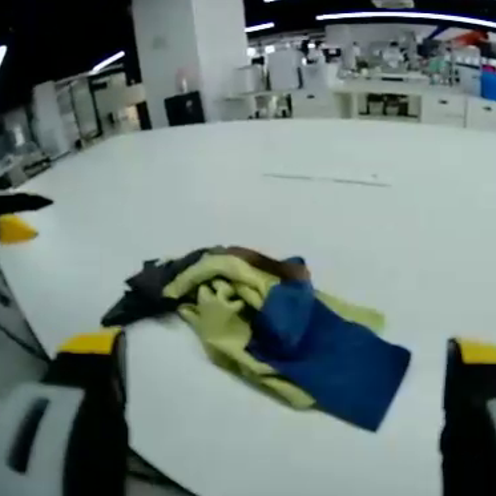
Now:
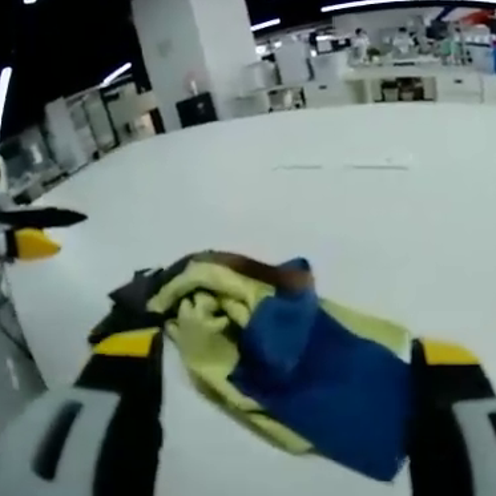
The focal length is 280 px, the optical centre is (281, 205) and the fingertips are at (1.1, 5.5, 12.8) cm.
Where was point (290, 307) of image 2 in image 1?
[294, 294]
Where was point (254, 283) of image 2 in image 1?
[263, 274]
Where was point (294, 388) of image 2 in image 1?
[299, 358]
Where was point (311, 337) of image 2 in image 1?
[310, 318]
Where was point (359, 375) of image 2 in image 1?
[349, 349]
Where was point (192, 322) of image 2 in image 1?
[213, 304]
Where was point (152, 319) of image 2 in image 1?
[165, 304]
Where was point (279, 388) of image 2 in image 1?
[288, 357]
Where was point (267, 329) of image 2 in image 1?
[279, 310]
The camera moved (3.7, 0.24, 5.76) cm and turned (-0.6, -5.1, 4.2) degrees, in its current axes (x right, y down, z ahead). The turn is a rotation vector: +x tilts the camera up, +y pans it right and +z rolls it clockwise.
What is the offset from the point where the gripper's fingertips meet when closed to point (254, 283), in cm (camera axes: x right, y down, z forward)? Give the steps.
Match in image 1: (263, 274)
Lens distortion: small
Without the rotation = (263, 274) rotated by (0.6, 5.1, -4.2) degrees = (293, 271)
Shift in x = 293 - 254 = 39 px
Pixels from centre = 293 - 281 = 12 px
Depth = (focal length · move right - pixels from centre · move ahead) / shift = (280 · 3.7 - 12 · 5.76) / 39 = (1036 - 69.12) / 39 = 966.88 / 39 = 24.8 cm
Right of the camera ≈ -2.5 cm
Down from the camera ≈ 7.2 cm
From the fingertips = (right, down, depth) - fingertips = (-2.5, 7.2, 24.8) - (1.1, 5.5, 12.8) = (-3.6, 1.7, 12.0) cm
Is that point where the fingertips would close? no
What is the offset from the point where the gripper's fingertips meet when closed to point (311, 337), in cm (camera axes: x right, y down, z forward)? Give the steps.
Match in image 1: (310, 318)
Lens distortion: large, but it has little effect on this depth
Without the rotation = (310, 318) rotated by (0.6, 5.1, -4.2) degrees = (344, 313)
Shift in x = 344 - 311 = 33 px
Pixels from centre = 344 - 281 = 63 px
Depth = (focal length · move right - pixels from centre · move ahead) / shift = (280 · 3.7 - 63 · 5.76) / 33 = (1036 - 362.88) / 33 = 673.12 / 33 = 20.4 cm
Right of the camera ≈ 2.3 cm
Down from the camera ≈ 10.4 cm
From the fingertips = (right, down, depth) - fingertips = (2.3, 10.4, 20.4) - (1.1, 5.5, 12.8) = (1.2, 4.9, 7.6) cm
Is that point where the fingertips would close? no
